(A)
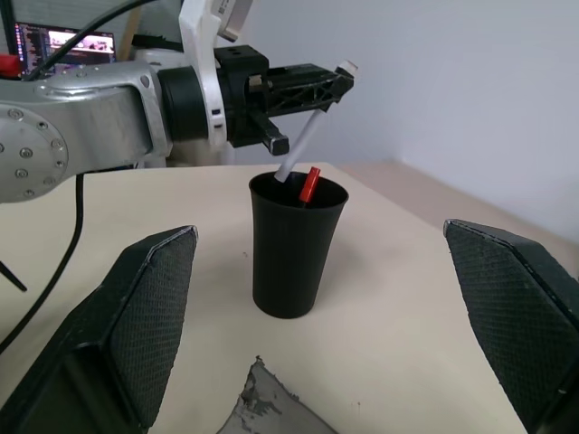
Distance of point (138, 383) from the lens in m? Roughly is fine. 0.07 metres
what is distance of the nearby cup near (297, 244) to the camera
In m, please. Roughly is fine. 0.28 metres
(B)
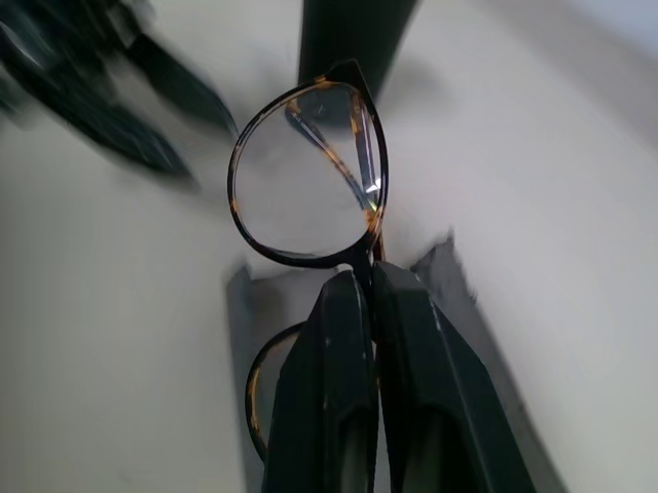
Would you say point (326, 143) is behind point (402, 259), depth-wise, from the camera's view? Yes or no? No
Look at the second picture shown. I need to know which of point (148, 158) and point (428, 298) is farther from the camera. Point (148, 158)
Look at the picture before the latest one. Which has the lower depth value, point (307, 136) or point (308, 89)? Point (308, 89)
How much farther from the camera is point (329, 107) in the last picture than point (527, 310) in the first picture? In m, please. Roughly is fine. 0.06 metres
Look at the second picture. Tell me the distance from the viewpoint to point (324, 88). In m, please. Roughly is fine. 0.13 metres
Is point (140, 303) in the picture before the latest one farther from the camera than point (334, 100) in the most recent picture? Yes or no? No
